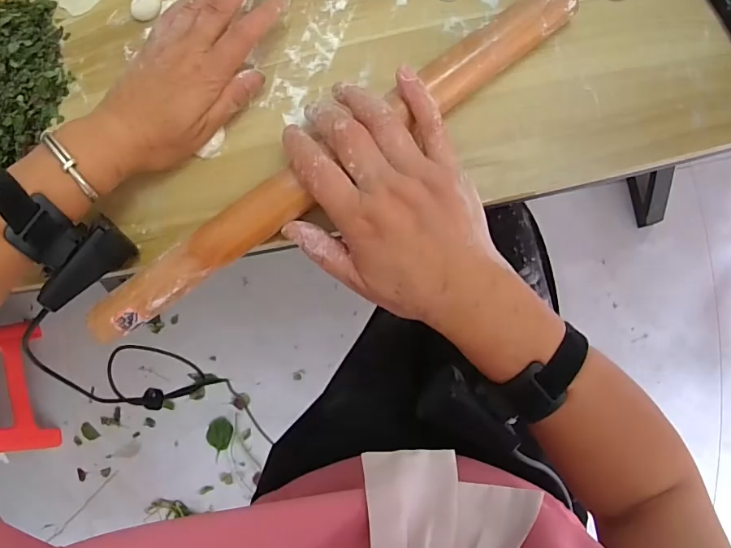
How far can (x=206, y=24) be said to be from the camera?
28.9 centimetres

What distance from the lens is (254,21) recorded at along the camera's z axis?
0.29m

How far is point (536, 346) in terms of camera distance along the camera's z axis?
28.3cm

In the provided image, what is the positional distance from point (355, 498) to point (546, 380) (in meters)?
0.13

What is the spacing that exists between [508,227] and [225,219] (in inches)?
10.19

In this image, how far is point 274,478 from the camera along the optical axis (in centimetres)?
49.2

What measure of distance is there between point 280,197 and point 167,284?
9.0 centimetres

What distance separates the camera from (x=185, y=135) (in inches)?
11.75

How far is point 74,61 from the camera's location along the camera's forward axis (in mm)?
346

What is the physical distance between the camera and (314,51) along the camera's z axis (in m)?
0.32

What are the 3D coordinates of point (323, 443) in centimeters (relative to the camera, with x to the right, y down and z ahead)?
(-3.6, 17.1, 48.5)

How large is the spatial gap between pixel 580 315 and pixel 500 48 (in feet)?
2.76

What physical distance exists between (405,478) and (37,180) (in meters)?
0.28

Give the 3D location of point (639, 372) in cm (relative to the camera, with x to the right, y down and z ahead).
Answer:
(63.2, 23.4, 99.9)

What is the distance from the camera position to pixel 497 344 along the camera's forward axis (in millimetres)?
285

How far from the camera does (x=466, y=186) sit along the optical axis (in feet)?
0.94

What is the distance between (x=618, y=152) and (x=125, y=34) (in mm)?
388

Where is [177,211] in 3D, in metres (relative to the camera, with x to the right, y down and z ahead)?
(-0.129, -0.042, 0.327)
